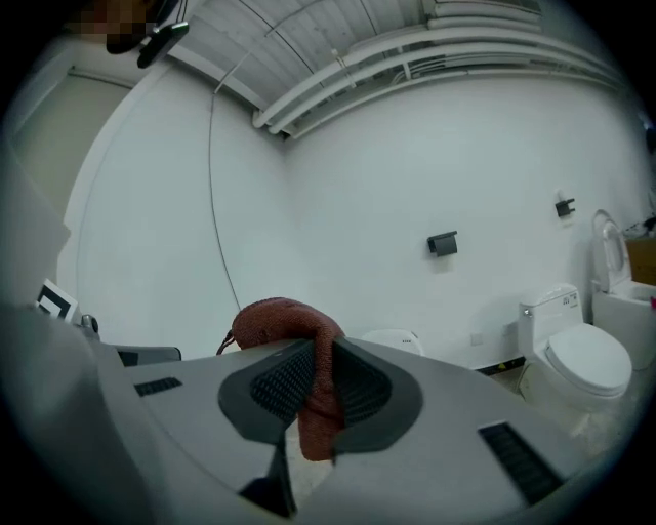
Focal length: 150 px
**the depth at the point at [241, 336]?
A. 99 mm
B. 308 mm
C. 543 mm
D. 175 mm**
A. 99 mm

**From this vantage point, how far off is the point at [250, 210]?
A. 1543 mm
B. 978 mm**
B. 978 mm

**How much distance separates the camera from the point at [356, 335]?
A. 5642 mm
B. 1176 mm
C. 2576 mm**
B. 1176 mm

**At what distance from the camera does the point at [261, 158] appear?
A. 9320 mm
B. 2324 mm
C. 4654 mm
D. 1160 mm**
D. 1160 mm

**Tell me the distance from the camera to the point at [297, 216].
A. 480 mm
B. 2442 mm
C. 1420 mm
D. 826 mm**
C. 1420 mm

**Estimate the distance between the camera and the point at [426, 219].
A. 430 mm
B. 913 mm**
B. 913 mm

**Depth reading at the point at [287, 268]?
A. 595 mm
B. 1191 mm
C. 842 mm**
B. 1191 mm

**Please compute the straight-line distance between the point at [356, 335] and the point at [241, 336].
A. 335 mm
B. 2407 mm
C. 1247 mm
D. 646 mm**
C. 1247 mm

